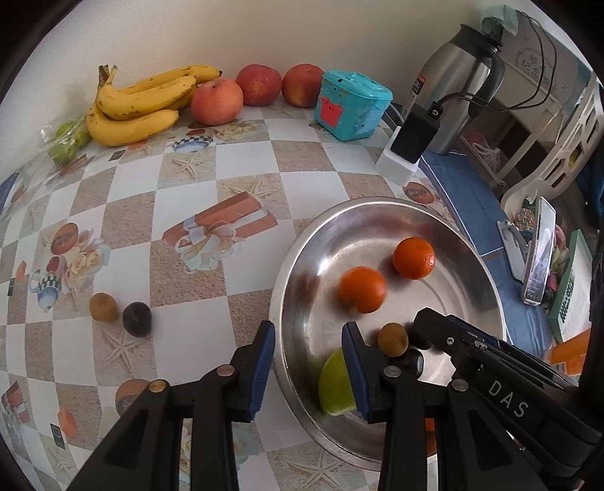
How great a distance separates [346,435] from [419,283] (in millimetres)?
157

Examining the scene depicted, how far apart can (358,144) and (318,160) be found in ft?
0.287

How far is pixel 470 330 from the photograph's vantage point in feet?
0.366

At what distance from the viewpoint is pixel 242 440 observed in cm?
12.9

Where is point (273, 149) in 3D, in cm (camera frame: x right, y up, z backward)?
(-3.9, 14.0, -25.2)

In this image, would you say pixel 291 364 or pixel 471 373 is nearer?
pixel 471 373

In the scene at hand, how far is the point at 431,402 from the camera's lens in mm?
64

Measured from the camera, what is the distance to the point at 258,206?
8.38 inches

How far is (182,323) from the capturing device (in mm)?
157

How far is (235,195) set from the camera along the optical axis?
0.214 m

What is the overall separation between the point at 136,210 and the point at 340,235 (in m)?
0.205

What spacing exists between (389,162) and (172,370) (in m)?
0.314

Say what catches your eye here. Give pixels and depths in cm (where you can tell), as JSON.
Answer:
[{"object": "teal toy box", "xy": [350, 105], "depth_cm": 23.6}, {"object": "green fruit", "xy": [334, 385], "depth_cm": 13.4}, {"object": "dark fruit", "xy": [137, 319], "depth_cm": 13.2}, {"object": "white block", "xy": [396, 167], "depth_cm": 25.8}, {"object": "steel kettle", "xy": [460, 87]}, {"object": "brown kiwi", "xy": [103, 307]}]

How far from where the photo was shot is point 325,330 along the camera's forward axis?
0.579 feet

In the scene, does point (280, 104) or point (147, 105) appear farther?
point (280, 104)

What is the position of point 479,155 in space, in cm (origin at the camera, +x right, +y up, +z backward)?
(42.7, 27.2, -40.4)

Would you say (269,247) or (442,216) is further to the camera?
(442,216)

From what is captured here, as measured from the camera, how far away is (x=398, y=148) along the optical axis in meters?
0.246
